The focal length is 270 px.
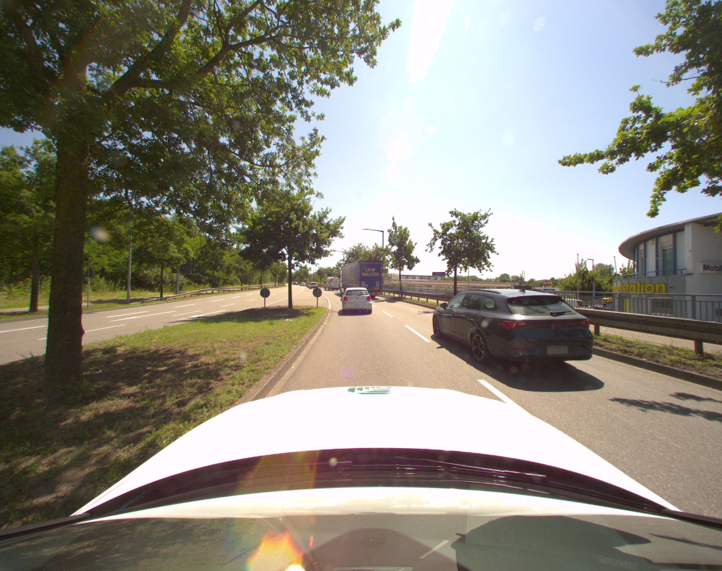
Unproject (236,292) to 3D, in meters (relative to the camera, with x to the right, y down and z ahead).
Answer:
(-21.46, 1.32, 44.88)

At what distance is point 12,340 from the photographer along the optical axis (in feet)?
27.7

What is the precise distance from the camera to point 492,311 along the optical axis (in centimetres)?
511

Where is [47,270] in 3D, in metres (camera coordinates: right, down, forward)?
(-31.68, -1.28, 26.89)

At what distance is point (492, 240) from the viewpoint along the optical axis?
1481cm

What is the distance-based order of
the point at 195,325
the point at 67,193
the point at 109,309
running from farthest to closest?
1. the point at 109,309
2. the point at 195,325
3. the point at 67,193

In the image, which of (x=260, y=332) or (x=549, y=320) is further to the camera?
(x=260, y=332)

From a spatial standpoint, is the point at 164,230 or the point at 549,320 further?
the point at 164,230

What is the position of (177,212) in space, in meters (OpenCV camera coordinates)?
(-3.79, -1.41, 5.42)

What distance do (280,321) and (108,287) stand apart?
30.8 m

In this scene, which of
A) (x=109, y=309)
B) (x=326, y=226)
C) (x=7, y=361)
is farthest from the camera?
(x=109, y=309)

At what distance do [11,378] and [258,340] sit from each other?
13.1 feet

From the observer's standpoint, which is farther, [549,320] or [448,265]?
[448,265]

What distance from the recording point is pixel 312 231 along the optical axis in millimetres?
15499

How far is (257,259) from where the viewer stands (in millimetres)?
16514

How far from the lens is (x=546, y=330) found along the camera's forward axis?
4242 mm

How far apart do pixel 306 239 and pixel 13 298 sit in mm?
25177

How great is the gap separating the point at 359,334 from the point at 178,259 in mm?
25088

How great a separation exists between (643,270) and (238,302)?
3269cm

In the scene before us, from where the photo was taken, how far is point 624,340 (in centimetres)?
625

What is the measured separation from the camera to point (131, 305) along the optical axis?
20.4 m

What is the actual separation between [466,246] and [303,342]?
12616 millimetres

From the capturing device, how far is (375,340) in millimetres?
7666
